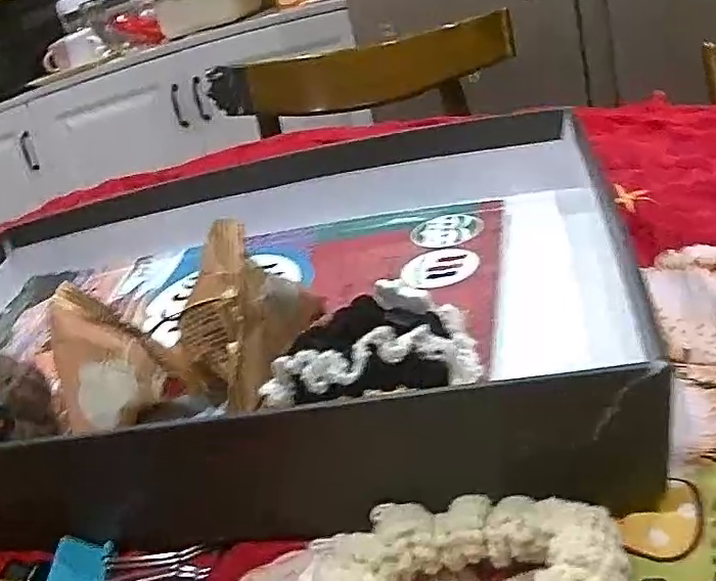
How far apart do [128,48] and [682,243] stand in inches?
73.71

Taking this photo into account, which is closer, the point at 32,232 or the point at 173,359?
the point at 173,359

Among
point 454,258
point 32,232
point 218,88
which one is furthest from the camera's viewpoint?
point 218,88

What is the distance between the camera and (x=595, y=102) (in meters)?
1.340

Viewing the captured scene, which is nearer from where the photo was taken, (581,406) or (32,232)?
(581,406)

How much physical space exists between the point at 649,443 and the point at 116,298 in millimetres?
272

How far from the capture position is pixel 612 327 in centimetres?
22.6

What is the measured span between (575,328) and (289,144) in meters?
0.336

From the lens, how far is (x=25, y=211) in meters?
2.011

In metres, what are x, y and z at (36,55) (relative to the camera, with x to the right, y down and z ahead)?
(-0.908, -0.688, 1.967)

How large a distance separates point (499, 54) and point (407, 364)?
35.26 inches

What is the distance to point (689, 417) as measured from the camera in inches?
7.78

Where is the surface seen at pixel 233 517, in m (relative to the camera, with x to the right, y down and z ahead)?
(-0.033, 0.059, 0.193)

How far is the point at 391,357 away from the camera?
0.662 ft

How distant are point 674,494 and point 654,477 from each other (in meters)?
0.013

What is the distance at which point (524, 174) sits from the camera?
0.351 meters

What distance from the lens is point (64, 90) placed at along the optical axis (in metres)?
1.838

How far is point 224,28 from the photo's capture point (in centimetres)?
173.8

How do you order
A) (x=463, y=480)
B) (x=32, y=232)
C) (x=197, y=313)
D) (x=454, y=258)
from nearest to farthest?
(x=463, y=480), (x=197, y=313), (x=454, y=258), (x=32, y=232)

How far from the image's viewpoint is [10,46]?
6.170 ft

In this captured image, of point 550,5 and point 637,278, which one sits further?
point 550,5

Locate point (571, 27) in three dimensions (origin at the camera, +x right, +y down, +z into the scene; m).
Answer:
(0.370, -0.483, 1.283)

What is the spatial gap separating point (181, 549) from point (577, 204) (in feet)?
0.717
